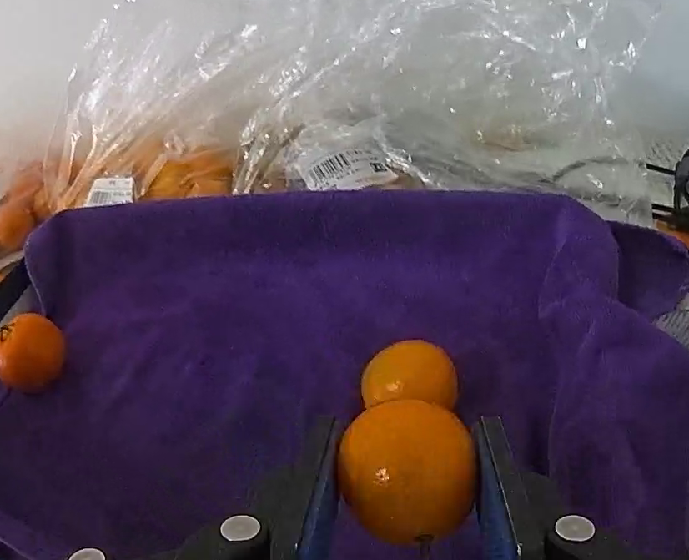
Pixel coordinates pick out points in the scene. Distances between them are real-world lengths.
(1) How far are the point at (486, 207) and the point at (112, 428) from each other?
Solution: About 8.0 in.
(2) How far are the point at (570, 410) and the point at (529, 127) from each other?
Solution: About 8.4 in.
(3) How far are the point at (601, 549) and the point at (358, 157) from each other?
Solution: About 10.0 in.
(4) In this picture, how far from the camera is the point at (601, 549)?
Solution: Roughly 2.5 in.
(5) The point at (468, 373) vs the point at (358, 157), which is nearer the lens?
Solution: The nearer one is the point at (468, 373).
